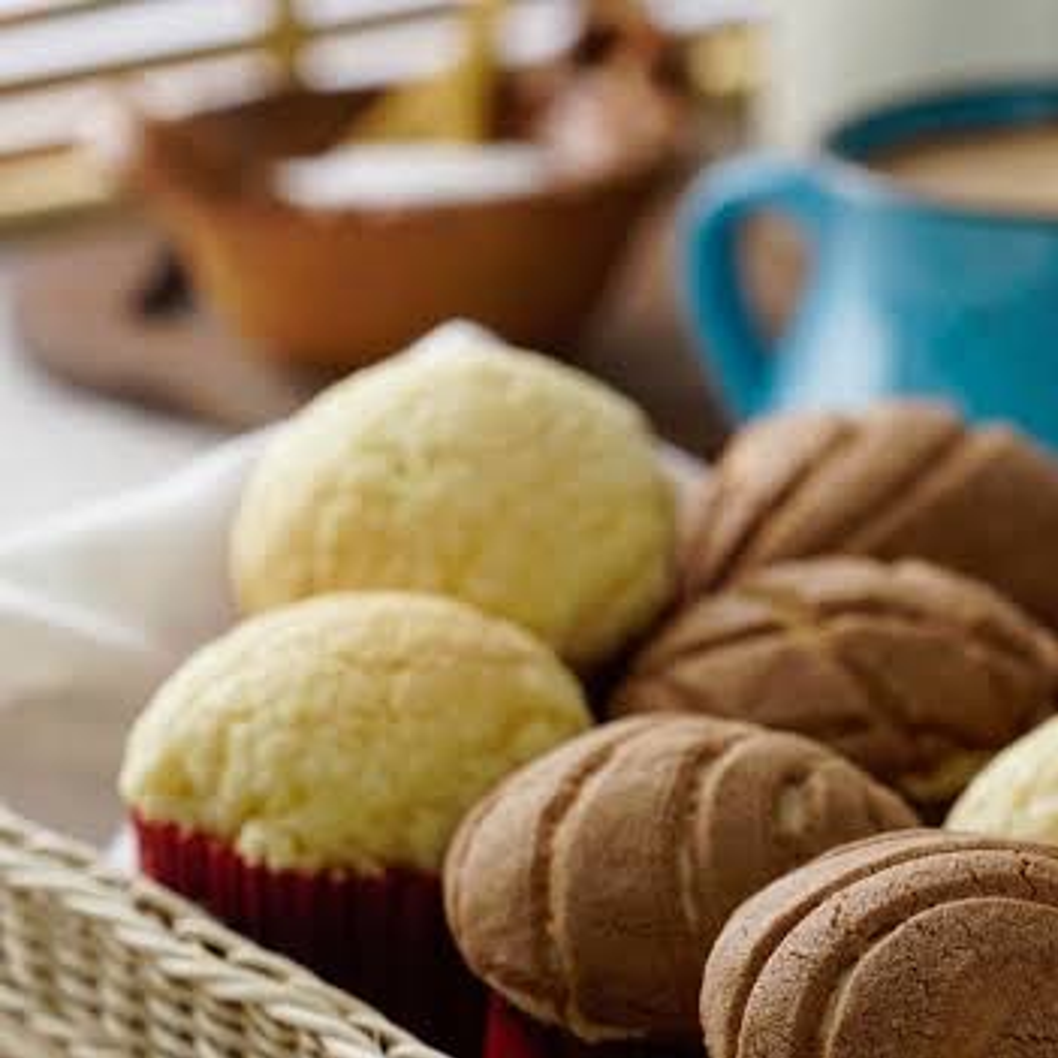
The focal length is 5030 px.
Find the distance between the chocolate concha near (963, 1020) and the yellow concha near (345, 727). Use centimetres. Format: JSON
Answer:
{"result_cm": 13.1}
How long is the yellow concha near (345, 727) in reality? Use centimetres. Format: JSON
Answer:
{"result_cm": 6.7}
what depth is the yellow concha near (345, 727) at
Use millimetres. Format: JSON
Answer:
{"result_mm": 731}
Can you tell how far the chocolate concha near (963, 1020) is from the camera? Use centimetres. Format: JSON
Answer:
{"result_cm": 64.4}
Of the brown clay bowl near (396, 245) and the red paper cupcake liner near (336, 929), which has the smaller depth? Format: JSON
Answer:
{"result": "red paper cupcake liner"}
